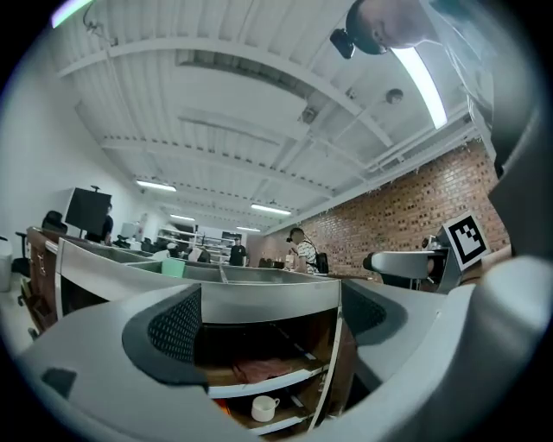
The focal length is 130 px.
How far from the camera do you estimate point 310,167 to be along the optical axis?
8.331 feet

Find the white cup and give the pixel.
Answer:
(263, 406)

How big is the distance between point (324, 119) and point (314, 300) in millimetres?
2082

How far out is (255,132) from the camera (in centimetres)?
151.4

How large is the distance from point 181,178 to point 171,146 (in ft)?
4.45

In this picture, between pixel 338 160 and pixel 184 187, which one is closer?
pixel 338 160

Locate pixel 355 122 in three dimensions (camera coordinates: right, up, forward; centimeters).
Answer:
(102.7, 121.2, 125.9)

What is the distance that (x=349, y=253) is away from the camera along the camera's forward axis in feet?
8.18

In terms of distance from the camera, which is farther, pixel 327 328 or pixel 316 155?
pixel 316 155

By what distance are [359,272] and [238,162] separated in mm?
3211

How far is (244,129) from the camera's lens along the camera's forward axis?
145.9 centimetres

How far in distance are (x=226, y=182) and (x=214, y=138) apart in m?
1.49

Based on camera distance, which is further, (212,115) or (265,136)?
(265,136)

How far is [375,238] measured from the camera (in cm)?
203.1

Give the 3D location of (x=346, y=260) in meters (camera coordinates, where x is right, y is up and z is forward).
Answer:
(1.567, -0.901, 2.512)

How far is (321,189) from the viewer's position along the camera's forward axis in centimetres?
314.9

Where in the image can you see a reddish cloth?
(258, 369)

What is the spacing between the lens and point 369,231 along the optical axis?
2178 millimetres

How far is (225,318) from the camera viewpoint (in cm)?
20.9
